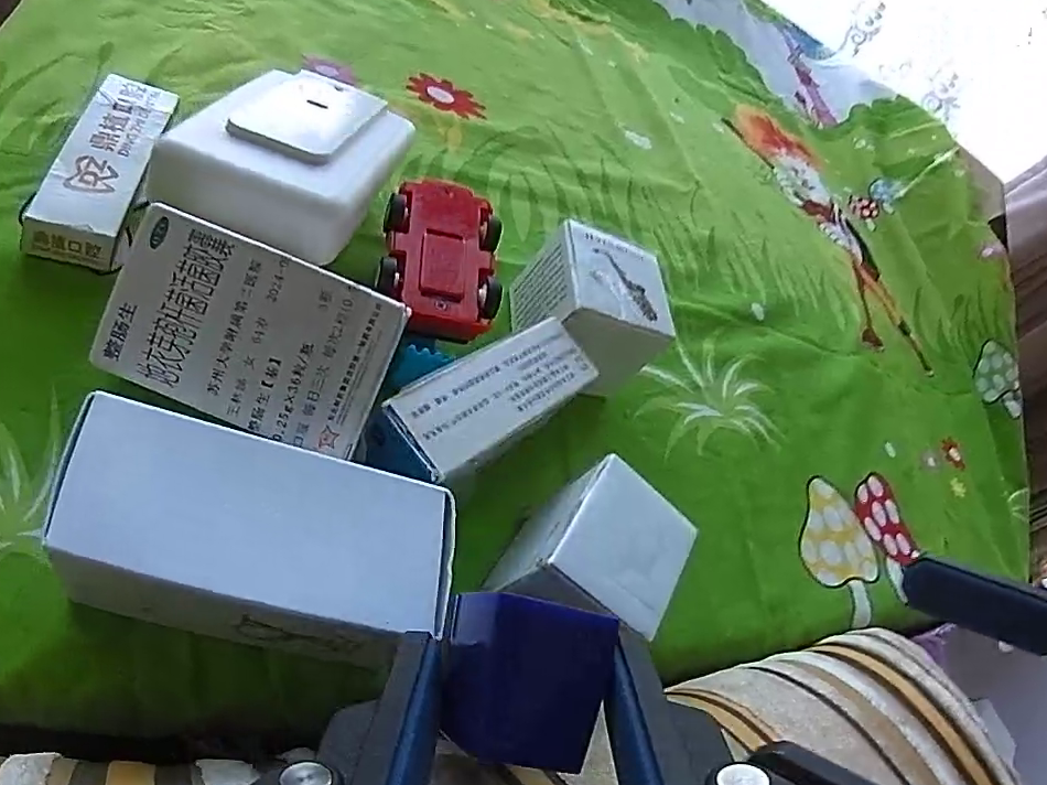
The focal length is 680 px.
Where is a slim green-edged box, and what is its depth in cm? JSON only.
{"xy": [96, 174], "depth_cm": 16.0}
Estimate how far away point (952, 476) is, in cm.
39.6
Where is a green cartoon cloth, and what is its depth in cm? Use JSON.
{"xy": [311, 42], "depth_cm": 26.0}
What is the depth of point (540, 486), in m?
0.220
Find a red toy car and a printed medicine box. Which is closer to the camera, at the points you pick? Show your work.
Red toy car: at (445, 251), depth ≈ 20.0 cm
Printed medicine box: at (250, 334), depth ≈ 14.2 cm
Compare the depths: 14.2 < 20.0
Closer to the camera: printed medicine box
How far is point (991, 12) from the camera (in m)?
0.596
